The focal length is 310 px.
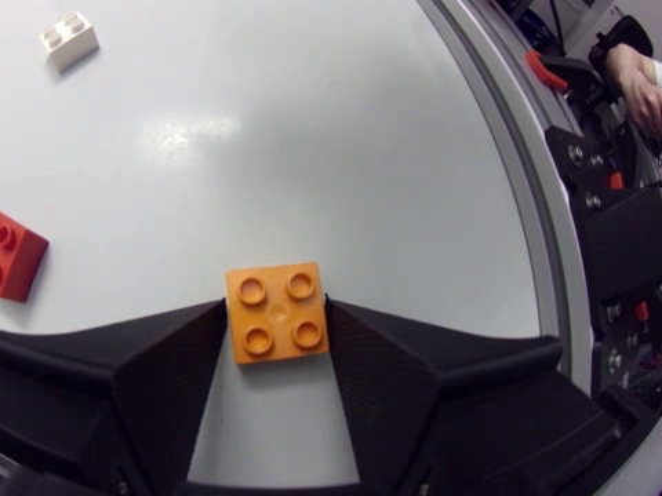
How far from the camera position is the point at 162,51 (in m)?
0.132

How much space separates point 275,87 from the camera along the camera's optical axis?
0.145 meters

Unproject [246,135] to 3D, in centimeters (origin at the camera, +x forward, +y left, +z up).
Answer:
(13.3, 3.8, 5.1)

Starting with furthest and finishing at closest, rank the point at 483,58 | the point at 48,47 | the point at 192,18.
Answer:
the point at 483,58 > the point at 192,18 > the point at 48,47

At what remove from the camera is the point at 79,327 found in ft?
0.302

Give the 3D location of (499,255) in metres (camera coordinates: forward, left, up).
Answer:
(0.158, -0.096, -0.006)

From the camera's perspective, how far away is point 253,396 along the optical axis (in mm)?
108

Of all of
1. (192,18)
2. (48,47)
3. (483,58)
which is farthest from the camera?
(483,58)

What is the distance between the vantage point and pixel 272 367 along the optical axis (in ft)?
0.369

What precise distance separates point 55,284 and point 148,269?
1.77 inches

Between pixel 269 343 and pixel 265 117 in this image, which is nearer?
pixel 269 343

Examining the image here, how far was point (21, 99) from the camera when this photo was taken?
9.9 cm

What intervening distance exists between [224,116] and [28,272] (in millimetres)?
116

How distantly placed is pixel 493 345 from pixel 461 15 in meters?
0.240

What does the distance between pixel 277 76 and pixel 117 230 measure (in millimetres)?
112

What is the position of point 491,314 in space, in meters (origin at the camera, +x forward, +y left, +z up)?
(0.148, -0.086, -0.036)

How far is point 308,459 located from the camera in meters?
0.107

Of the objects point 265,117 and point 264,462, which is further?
point 265,117

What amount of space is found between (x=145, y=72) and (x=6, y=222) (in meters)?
0.107

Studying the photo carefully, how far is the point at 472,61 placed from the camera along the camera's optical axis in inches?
7.27

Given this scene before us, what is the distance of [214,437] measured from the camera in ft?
0.325

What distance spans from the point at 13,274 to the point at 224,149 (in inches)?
4.27
